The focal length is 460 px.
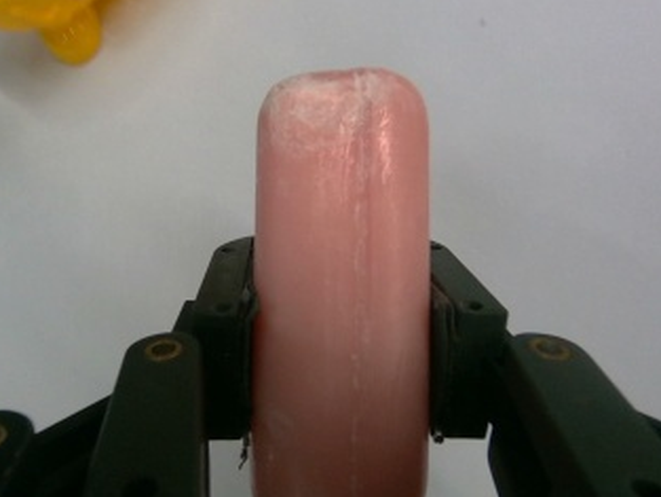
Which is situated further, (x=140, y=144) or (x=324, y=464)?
(x=140, y=144)

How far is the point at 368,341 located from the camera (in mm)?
72

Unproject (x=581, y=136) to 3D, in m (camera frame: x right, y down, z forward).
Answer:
(0.114, -0.051, 0.219)

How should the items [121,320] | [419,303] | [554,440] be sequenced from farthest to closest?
[121,320]
[419,303]
[554,440]

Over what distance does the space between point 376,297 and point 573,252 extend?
164 millimetres

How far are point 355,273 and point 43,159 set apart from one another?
22.3 centimetres

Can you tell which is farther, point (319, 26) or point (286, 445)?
point (319, 26)

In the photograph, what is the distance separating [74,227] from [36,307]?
42mm

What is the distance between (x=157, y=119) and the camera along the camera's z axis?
22.8 cm

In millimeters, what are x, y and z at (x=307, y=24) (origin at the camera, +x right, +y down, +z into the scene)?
(-12, -117, 239)

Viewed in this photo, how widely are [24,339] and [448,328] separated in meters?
0.211

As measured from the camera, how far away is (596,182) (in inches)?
8.41

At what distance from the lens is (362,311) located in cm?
7.2

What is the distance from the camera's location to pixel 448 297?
0.079 m

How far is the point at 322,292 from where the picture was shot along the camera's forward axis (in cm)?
7.2

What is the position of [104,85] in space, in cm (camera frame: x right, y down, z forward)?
(-12.1, -8.7, 23.4)

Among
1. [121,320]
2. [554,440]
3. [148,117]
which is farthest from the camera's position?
[148,117]

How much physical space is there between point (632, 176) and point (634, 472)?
200 millimetres

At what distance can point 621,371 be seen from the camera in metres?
0.193

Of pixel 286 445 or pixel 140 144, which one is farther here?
pixel 140 144

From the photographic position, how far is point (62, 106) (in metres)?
0.232

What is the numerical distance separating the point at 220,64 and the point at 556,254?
0.607 ft

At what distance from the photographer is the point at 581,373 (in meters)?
0.067
